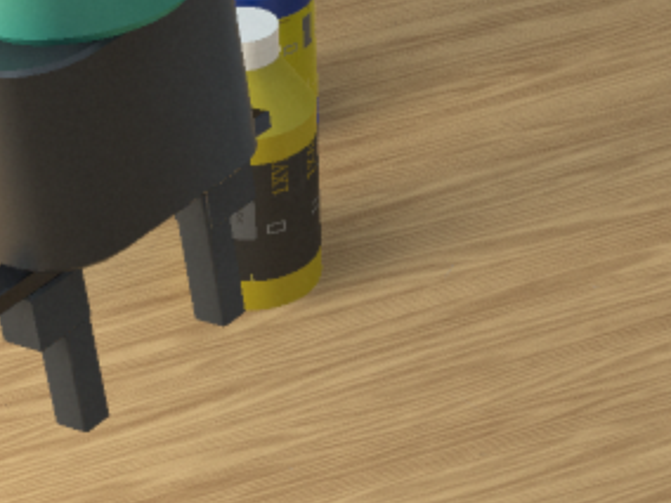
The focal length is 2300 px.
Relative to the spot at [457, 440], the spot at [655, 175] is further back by 15.2 centimeters.
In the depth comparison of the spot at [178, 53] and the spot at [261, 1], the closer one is the spot at [178, 53].
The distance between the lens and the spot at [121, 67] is 59.0 centimeters.
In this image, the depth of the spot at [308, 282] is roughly 98.5 centimeters.
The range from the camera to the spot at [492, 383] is 93.5 centimeters.
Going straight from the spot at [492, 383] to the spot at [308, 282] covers 9.8 centimeters.
